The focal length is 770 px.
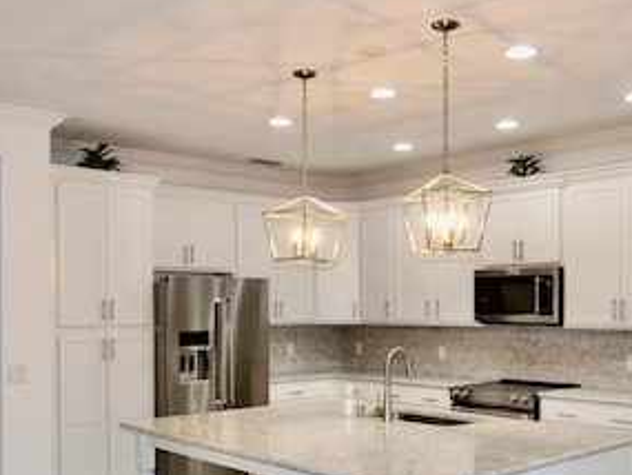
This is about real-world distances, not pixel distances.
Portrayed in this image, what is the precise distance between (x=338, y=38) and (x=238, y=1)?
594mm

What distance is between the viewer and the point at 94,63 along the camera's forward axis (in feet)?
13.3

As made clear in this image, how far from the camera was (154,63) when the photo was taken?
405cm

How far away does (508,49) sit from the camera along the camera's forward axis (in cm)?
378

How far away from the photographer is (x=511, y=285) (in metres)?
5.70

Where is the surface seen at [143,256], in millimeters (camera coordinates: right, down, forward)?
(-1251, 149, 5693)

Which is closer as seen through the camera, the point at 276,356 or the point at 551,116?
the point at 551,116

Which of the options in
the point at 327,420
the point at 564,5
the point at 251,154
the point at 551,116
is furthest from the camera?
the point at 251,154

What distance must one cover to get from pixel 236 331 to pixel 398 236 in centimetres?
169

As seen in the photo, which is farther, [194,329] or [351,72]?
[194,329]

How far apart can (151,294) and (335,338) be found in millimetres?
2381

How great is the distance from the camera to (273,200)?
682 cm

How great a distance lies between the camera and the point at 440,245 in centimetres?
319

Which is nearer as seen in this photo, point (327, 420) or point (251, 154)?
point (327, 420)

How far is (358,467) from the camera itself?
2844 mm

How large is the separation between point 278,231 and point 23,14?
3.46m

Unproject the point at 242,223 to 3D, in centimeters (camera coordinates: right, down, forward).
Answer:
(-60, -11, 653)

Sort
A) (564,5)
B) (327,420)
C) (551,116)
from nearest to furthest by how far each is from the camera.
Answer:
(564,5), (327,420), (551,116)

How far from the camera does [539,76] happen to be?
4.21 meters

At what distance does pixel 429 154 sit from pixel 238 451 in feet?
12.7

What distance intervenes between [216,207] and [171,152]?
566 millimetres

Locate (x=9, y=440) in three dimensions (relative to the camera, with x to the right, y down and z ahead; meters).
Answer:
(-1.93, 1.29, 4.88)

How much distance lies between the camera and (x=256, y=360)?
6.09 meters
